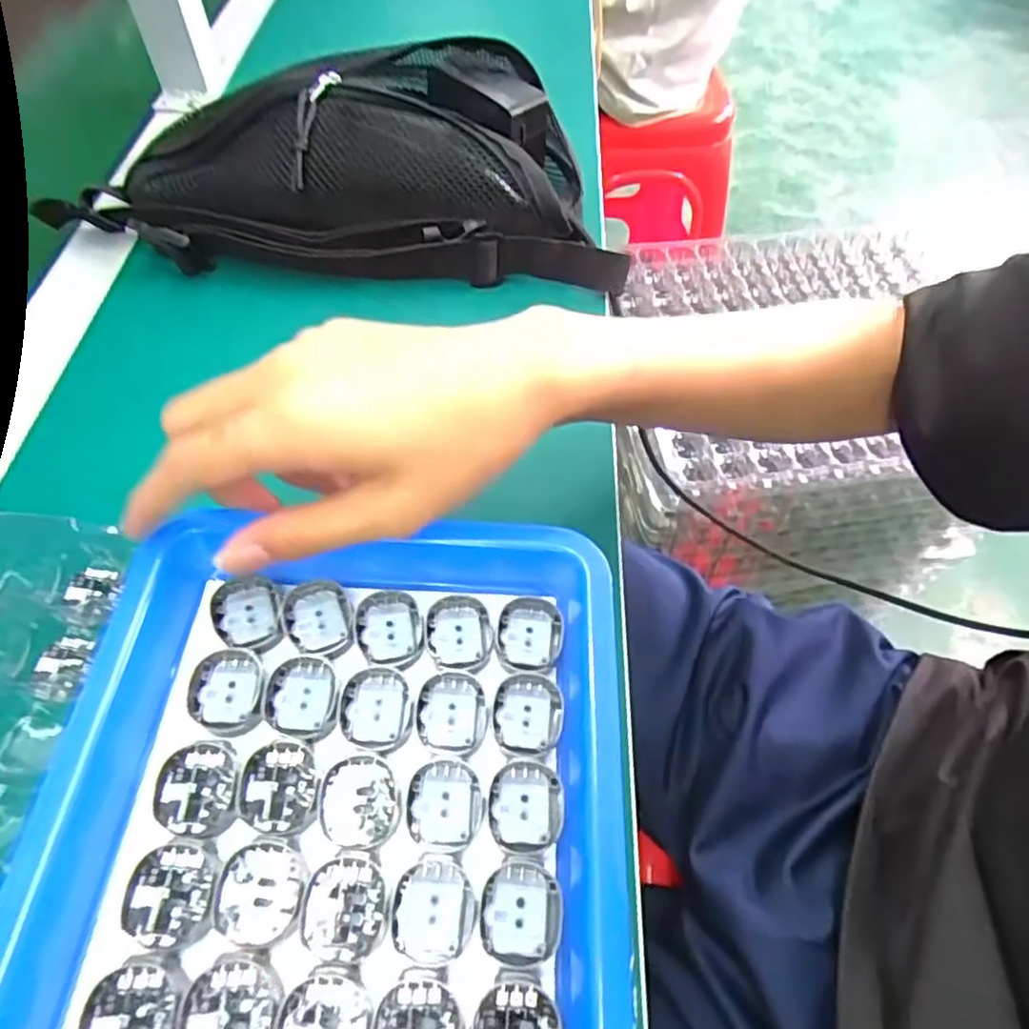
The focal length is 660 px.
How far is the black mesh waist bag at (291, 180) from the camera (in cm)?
40.5
